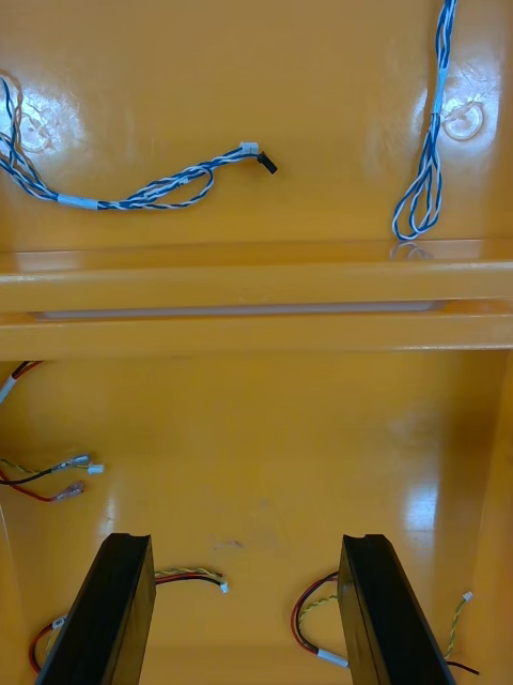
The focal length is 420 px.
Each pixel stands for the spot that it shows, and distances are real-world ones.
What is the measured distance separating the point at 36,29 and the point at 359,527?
12.30 inches

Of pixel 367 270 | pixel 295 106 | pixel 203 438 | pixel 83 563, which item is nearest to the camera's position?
pixel 367 270

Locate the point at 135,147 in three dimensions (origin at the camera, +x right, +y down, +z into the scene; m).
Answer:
(-0.054, -0.093, 0.200)

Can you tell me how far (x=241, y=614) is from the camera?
279 mm

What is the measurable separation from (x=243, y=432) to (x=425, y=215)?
5.95 inches

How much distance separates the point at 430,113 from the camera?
0.198m

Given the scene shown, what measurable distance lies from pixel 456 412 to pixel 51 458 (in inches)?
9.33

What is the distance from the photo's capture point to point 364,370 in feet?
0.768

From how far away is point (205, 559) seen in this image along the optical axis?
26.6 centimetres

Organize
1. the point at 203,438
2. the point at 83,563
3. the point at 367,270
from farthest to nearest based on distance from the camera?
the point at 83,563, the point at 203,438, the point at 367,270

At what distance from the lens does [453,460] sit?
0.249 meters

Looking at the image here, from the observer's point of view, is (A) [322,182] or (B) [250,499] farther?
(B) [250,499]

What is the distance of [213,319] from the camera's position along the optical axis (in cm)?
16.0

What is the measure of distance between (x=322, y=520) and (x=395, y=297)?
0.534 ft

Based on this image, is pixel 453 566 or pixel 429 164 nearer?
pixel 429 164

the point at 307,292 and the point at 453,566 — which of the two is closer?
the point at 307,292

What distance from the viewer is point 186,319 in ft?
0.526

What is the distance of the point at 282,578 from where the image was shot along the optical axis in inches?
10.68

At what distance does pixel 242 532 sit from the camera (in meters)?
0.261

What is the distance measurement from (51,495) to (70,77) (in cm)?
22.5

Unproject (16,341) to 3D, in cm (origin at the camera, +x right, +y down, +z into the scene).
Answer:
(-8.9, 0.0, 16.1)

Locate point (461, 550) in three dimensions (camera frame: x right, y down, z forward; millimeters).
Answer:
(137, 133, 267)

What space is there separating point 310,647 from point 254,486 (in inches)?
5.21
